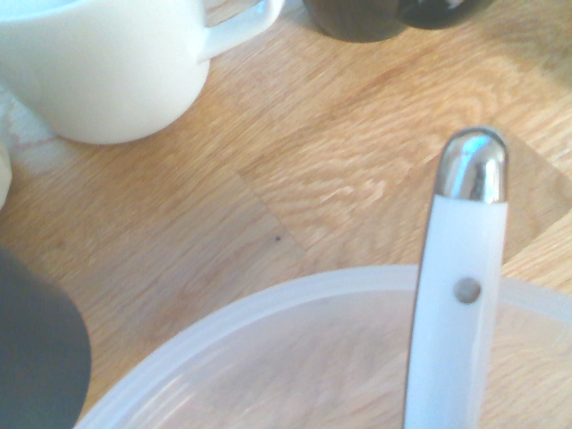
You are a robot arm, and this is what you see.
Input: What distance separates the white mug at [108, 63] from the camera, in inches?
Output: 7.3 in.
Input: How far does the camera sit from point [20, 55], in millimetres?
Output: 174 mm.
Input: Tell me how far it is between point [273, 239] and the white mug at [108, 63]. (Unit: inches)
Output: 3.4 in.
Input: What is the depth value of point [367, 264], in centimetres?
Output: 20.0 cm.
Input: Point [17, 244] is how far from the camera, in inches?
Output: 8.4 in.
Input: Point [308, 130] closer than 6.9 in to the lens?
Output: No.
